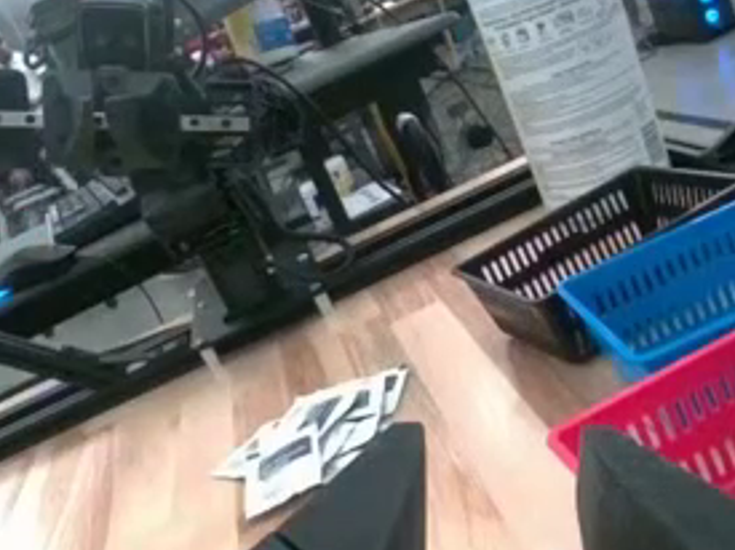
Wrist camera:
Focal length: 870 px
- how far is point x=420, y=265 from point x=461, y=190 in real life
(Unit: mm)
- 118 millimetres
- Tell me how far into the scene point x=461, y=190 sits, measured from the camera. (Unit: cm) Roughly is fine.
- 84 centimetres
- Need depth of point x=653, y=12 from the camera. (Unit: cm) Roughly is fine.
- 452 centimetres
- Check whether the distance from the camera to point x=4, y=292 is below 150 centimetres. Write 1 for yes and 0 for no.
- 1
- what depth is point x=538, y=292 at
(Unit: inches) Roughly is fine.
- 22 inches
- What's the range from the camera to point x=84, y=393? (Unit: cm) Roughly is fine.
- 76 centimetres
